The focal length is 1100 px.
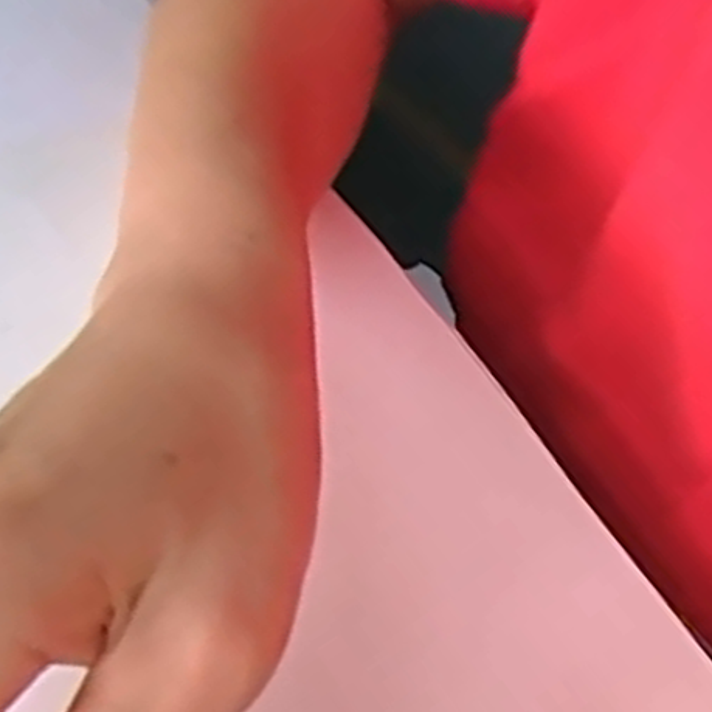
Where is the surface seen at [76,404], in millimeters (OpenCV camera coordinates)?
(-44, 8, 169)

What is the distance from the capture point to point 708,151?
0.257 meters

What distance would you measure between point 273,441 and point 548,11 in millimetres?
183

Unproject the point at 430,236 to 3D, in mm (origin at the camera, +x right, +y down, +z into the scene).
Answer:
(35, -59, 549)

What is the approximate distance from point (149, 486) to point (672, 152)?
164mm

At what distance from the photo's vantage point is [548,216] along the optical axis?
13.05 inches

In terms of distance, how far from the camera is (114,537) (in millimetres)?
153

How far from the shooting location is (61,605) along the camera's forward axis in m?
0.148

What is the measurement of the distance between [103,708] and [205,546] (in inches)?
1.10

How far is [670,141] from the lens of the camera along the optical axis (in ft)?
0.877

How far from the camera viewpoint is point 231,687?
0.163 m

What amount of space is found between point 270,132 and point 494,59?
315 mm

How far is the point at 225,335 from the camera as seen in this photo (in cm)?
18.3

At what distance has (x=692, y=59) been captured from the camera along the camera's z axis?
26.0cm

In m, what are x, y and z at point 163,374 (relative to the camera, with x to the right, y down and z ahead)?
(-0.031, 0.003, 0.174)

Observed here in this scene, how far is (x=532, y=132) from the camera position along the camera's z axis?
33.7 centimetres

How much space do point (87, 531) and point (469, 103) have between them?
426mm

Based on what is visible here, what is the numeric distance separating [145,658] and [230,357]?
49 millimetres
